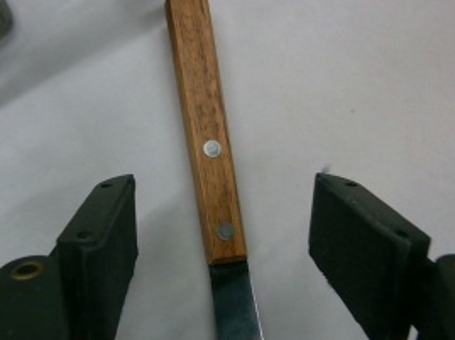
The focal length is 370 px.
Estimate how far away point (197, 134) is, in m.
0.12
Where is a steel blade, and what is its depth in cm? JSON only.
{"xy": [237, 320], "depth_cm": 11.5}
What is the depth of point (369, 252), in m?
0.07
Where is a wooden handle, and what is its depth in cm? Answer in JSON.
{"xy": [205, 126], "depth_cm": 12.5}
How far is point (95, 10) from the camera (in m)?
0.15
